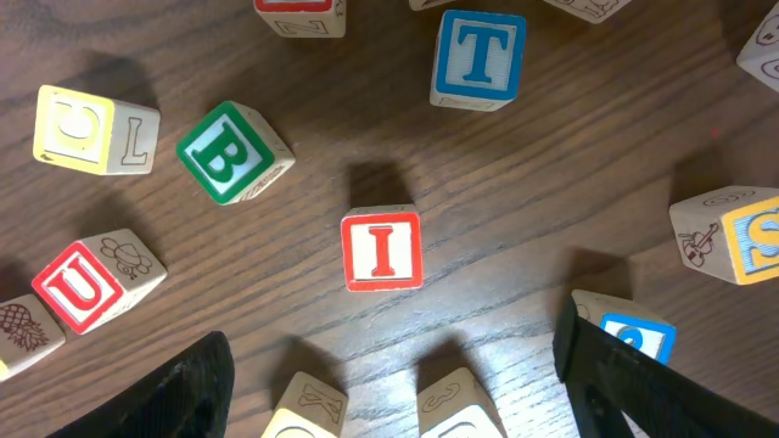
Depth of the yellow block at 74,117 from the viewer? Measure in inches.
It's roughly 5.9 inches from the lens.
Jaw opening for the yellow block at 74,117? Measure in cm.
Looks like 3.0 centimeters.
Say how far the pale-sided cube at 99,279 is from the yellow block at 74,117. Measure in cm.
I'd say 6.4 centimeters.
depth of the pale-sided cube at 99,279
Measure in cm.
It's 16.0 centimeters away.
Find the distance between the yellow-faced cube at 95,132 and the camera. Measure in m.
The yellow-faced cube at 95,132 sits about 0.151 meters away.
